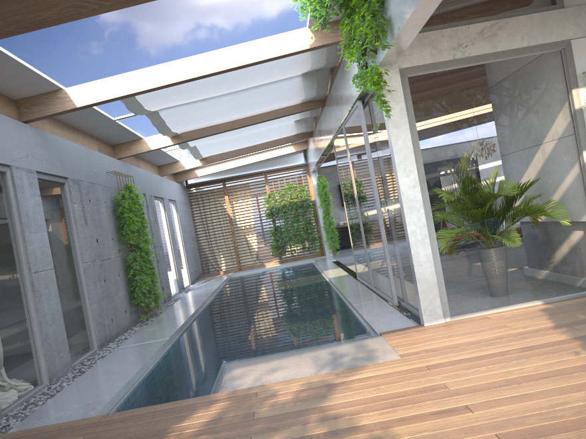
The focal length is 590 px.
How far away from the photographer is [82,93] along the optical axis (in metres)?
7.24

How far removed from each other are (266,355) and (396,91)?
3.12 m

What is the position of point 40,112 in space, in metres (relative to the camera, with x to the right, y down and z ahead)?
(-3.09, -1.31, 7.23)

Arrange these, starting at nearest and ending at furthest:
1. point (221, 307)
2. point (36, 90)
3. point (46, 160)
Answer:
point (36, 90), point (46, 160), point (221, 307)

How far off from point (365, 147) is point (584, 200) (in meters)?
2.71

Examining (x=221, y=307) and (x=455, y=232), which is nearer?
(x=455, y=232)

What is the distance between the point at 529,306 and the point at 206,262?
1590 cm

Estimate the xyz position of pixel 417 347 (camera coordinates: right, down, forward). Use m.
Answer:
(1.11, 1.14, 5.23)

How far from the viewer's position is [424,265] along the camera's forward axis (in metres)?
6.02

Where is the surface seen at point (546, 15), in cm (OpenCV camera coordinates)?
(262, -211, 607)

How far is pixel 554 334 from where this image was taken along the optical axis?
4.83 meters

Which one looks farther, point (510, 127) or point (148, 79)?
point (148, 79)

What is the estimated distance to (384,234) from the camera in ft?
25.0

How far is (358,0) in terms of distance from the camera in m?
5.38

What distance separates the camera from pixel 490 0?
6117 millimetres

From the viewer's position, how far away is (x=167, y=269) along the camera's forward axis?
1429 centimetres

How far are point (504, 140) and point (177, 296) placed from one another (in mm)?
9947

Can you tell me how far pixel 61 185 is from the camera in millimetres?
8202

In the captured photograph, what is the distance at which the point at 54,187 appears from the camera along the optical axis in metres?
7.90

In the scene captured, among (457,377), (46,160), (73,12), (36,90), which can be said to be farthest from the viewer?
(46,160)

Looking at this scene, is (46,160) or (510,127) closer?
(510,127)

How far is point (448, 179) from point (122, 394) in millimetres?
3943

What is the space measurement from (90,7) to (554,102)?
4584 mm
